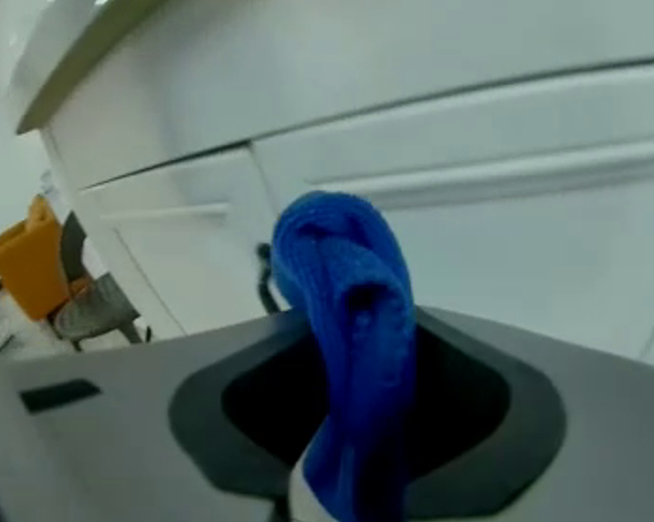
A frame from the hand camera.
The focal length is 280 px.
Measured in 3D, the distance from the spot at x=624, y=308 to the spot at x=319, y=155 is 8.4 in.
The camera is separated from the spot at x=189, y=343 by 3.3 in.
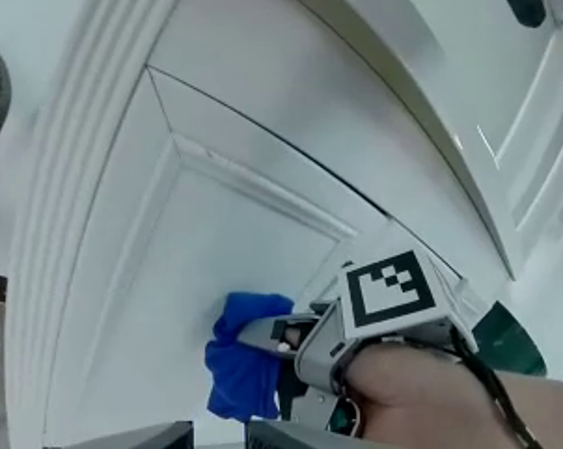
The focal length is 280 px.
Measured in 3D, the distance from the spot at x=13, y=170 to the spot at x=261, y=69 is 25.4 in.
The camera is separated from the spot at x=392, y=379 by 6.1 in.
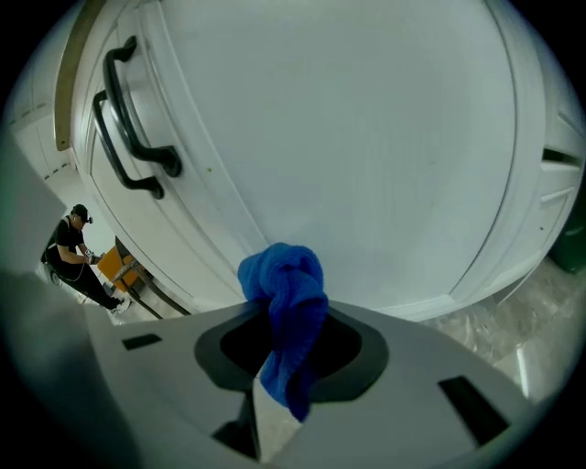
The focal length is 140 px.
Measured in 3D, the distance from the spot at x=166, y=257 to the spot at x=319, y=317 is 8.4 in.
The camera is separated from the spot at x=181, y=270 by 6.5 in.
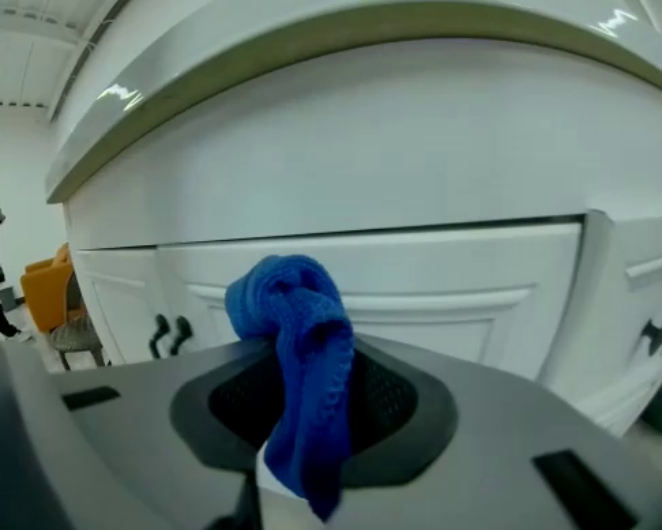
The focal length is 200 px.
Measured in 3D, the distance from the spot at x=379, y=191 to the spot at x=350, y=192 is 0.5 in.
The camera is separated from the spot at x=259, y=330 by 3.5 in.
